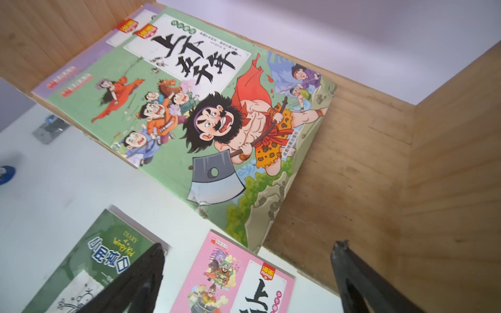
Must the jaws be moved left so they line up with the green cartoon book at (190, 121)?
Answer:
Yep.
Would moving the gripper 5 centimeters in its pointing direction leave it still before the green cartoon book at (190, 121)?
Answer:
Yep.
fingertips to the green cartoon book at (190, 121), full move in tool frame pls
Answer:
Left: 5.4 centimeters / up: 3.9 centimeters / forward: 9.7 centimeters.
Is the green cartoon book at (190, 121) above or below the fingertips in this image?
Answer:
Above.
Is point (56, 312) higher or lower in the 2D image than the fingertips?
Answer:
Lower.
